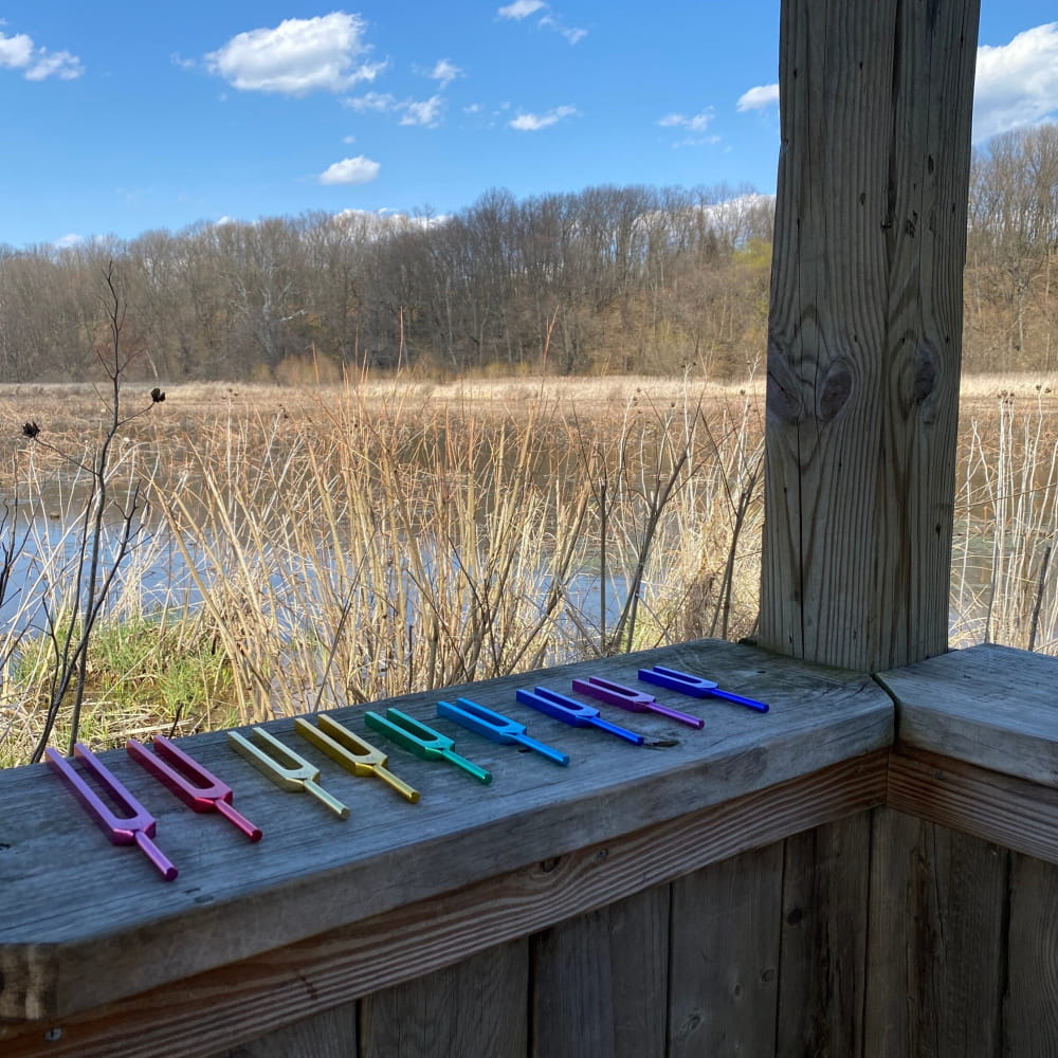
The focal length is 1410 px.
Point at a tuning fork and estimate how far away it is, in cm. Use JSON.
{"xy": [106, 816], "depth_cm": 111.4}
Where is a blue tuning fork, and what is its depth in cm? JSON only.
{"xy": [695, 687], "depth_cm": 145.7}
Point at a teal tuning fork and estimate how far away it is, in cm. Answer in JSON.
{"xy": [495, 727], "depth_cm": 130.6}
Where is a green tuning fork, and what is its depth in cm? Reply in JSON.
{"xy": [422, 741], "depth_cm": 128.0}
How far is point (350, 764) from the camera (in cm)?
123.3
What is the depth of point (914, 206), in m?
1.456
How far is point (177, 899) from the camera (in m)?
1.017
